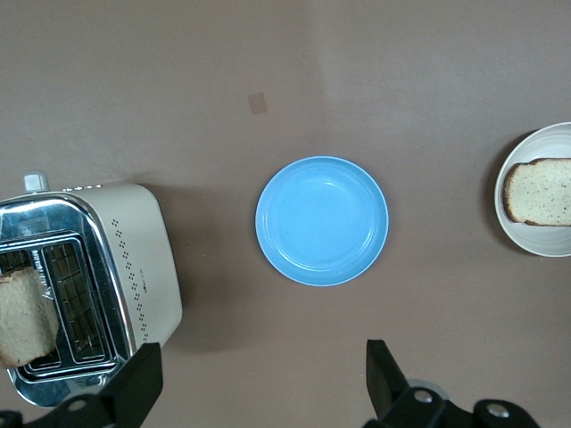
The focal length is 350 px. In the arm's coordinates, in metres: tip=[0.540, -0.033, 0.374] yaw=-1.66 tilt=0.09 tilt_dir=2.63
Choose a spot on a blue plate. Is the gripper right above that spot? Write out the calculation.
Blue plate: pixel (322, 214)
Where the gripper would land: (291, 216)
Gap right in the picture ≈ 0.048 m
Gap up in the picture ≈ 0.002 m
Picture right, in the arm's axes = (cos(yaw), sin(yaw)) = (cos(-1.66), sin(-1.66)) = (-0.089, -0.996)
Picture up, in the arm's axes = (-sin(yaw), cos(yaw)) = (0.996, -0.089)
Move = gap right × picture right + gap up × picture up = 0.048 × (-0.089, -0.996) + 0.002 × (0.996, -0.089) = (-0.002, -0.048) m
Goal = tip + move = (0.540, -0.033) + (-0.002, -0.048) = (0.538, -0.081) m
Length of the move = √((-0.002)² + (-0.048)²) = 0.048 m
Lined up (within 0.02 m)? 0.048 ≥ 0.02, so no
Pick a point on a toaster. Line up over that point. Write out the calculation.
Toaster: pixel (95, 244)
Where the gripper would land: (291, 216)
Gap right in the picture ≈ -0.204 m
Gap up in the picture ≈ 0.002 m
Picture right, in the arm's axes = (cos(yaw), sin(yaw)) = (cos(-1.66), sin(-1.66)) = (-0.089, -0.996)
Picture up, in the arm's axes = (-sin(yaw), cos(yaw)) = (0.996, -0.089)
Move = gap right × picture right + gap up × picture up = -0.204 × (-0.089, -0.996) + 0.002 × (0.996, -0.089) = (0.020, 0.203) m
Goal = tip + move = (0.540, -0.033) + (0.020, 0.203) = (0.560, 0.170) m
Length of the move = √(0.020² + 0.203²) = 0.204 m
Lined up to begin with (within 0.02 m)? 0.204 ≥ 0.02, so no
